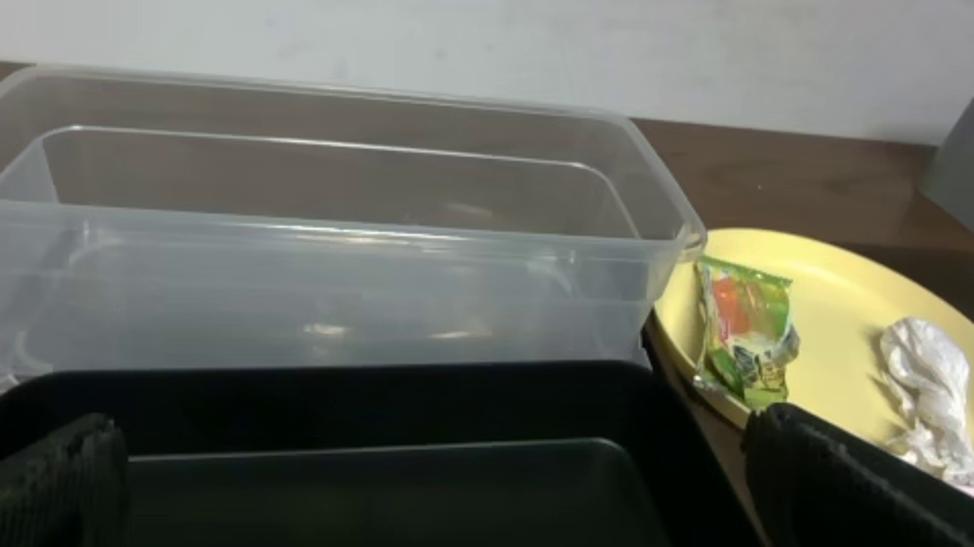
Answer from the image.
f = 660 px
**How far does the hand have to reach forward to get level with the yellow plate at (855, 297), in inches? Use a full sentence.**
In the gripper's forward direction, the gap from the tips to the yellow plate at (855, 297) measures 10.4 inches.

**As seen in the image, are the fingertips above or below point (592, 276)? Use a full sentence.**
In the image, the fingertips are below point (592, 276).

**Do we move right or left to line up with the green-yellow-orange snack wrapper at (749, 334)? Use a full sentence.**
In this image, the green-yellow-orange snack wrapper at (749, 334) sits on the gripper's right.

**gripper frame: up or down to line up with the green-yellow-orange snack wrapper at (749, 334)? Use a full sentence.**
To aim directly at the green-yellow-orange snack wrapper at (749, 334), the end effector must shift, in its own frame, down.

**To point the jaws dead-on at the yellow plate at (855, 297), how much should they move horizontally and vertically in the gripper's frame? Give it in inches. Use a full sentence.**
The in-plane displacement from the gripper axis to the yellow plate at (855, 297) amounts to 10.1 inches to the right and 5.9 inches down.

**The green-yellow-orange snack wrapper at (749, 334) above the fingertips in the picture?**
Yes.

